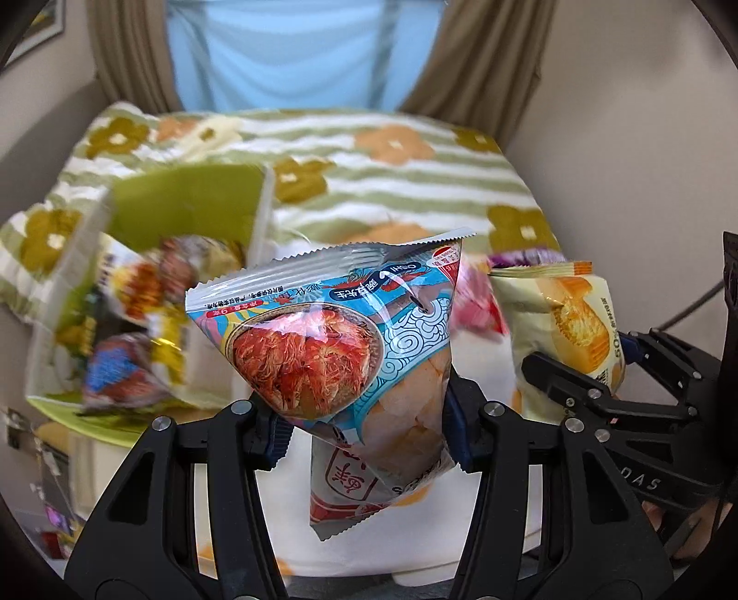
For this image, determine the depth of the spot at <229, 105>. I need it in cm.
107.1 centimeters
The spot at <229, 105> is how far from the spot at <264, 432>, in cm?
150.7 centimeters
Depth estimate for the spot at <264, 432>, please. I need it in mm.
71 millimeters
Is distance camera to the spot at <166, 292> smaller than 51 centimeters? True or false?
True
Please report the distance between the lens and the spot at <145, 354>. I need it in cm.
21.3 centimeters
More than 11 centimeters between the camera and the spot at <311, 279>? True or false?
False
